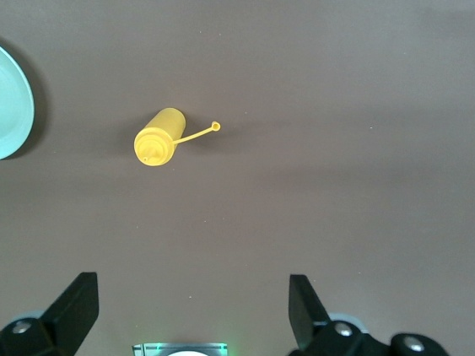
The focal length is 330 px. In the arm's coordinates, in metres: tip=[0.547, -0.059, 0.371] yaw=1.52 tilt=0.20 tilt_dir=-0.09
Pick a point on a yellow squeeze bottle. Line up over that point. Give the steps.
Yellow squeeze bottle: at (154, 144)
Spot straight below the gripper: (210, 128)
Error right in the image ≈ -0.061 m
Error up in the image ≈ 0.013 m (as if seen from straight overhead; perspective puts the point's pixel below the landing spot)
Image right, in the arm's axes = (cos(yaw), sin(yaw)) = (cos(1.52), sin(1.52)) = (0.051, 0.999)
Image up, in the arm's axes = (-sin(yaw), cos(yaw)) = (-0.999, 0.051)
Move = error right × image right + error up × image up = -0.061 × (0.051, 0.999) + 0.013 × (-0.999, 0.051) = (-0.016, -0.060) m
New position = tip + move = (0.547, -0.059) + (-0.016, -0.060) = (0.531, -0.119) m
Distance to move = √((-0.016)² + (-0.060)²) = 0.062 m
Lined up before the move (within 0.02 m)? 0.062 ≥ 0.02, so no
